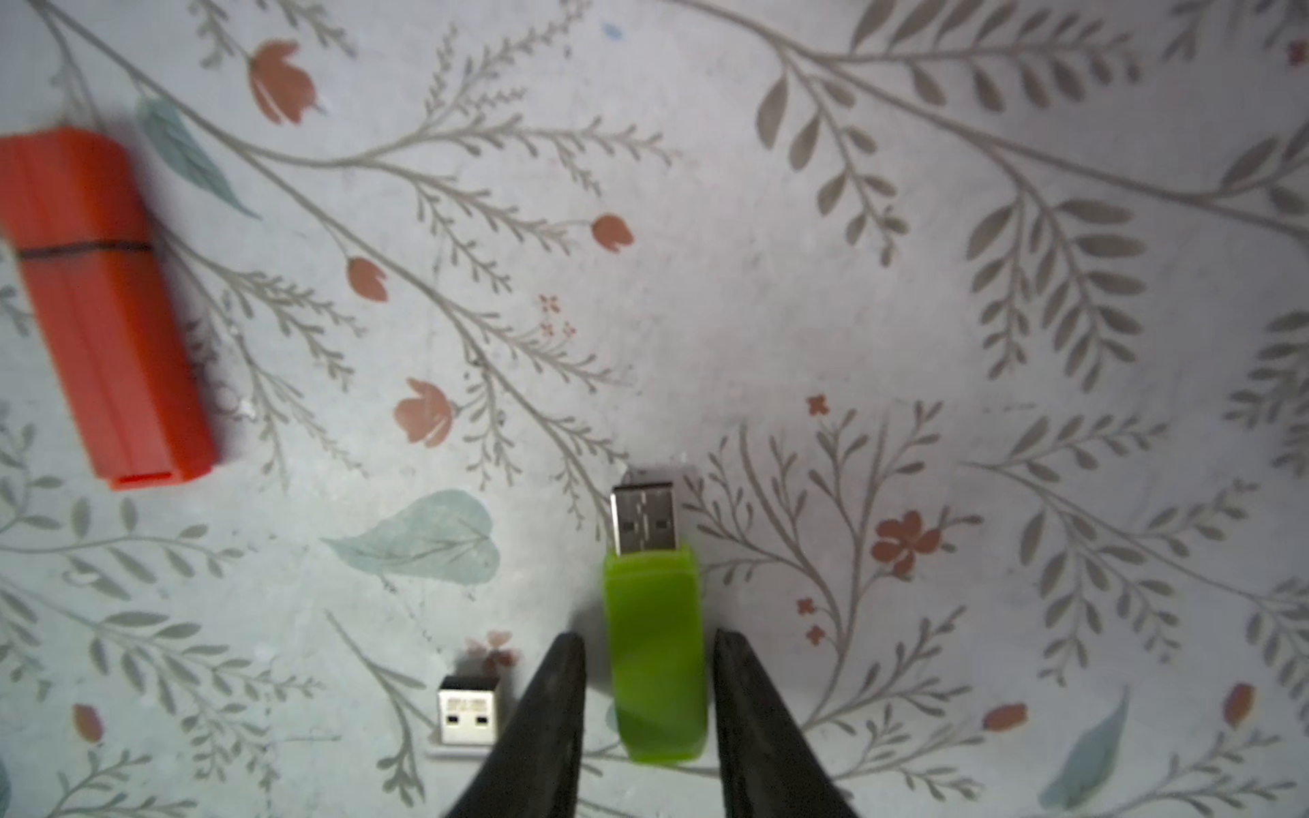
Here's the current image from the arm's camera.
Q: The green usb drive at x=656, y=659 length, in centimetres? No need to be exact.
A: Best guess, 6 centimetres.
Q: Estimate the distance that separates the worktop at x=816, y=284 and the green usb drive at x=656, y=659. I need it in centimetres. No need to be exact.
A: I get 7 centimetres.
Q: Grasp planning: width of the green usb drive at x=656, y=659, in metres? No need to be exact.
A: 0.02 metres, roughly.
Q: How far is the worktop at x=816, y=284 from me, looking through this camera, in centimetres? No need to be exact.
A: Its depth is about 8 centimetres.
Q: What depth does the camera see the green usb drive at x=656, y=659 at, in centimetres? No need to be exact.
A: 9 centimetres or so.
